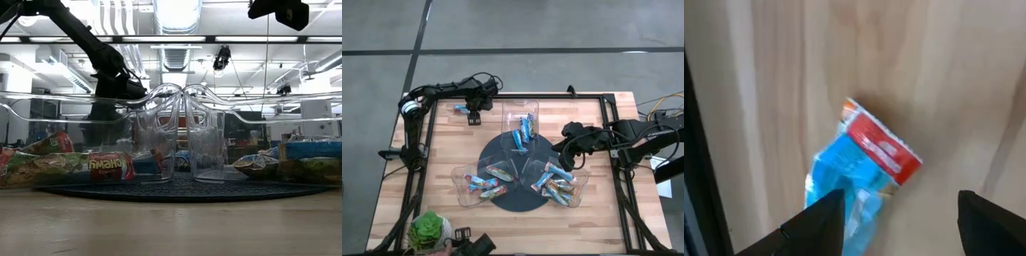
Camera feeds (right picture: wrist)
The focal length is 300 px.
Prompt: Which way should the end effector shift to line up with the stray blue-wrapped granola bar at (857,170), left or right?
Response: I'd say left.

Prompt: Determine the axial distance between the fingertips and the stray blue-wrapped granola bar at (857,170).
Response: It's 0.4 inches.

